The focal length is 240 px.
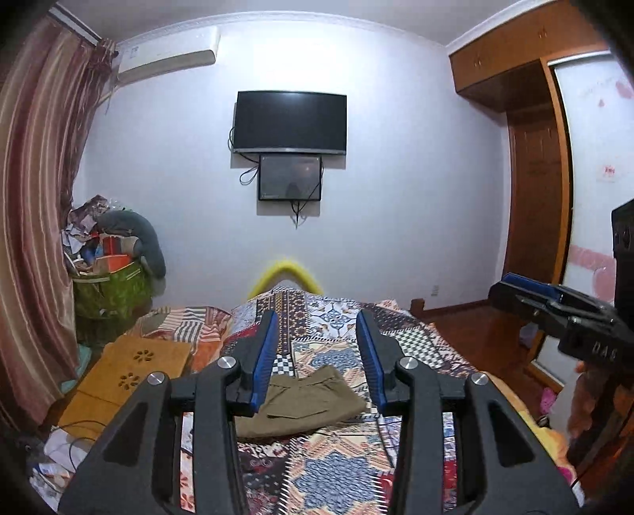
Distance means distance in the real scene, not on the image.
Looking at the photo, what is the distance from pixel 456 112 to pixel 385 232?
4.290ft

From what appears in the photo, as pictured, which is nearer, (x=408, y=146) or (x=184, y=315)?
(x=184, y=315)

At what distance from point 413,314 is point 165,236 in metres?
1.63

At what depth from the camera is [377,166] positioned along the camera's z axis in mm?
1607

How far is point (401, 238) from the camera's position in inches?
69.52

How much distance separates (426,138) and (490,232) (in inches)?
44.97

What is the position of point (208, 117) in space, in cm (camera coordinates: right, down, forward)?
(-73.6, -93.1, 132.4)

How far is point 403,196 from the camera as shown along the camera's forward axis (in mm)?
1692

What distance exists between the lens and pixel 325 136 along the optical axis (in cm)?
142.8

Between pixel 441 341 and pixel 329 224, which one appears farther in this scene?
pixel 329 224

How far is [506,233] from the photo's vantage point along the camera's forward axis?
6.262 ft

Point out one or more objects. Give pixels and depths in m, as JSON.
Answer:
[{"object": "folded pants", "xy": [300, 400], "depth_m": 0.437}]

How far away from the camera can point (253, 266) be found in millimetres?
1607

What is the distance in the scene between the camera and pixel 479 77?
4.003 feet

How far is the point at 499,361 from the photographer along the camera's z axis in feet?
4.17

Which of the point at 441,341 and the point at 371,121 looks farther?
the point at 371,121

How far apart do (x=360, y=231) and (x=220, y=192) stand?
0.99 meters

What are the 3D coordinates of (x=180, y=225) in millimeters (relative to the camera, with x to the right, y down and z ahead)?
(-925, -204, 1454)
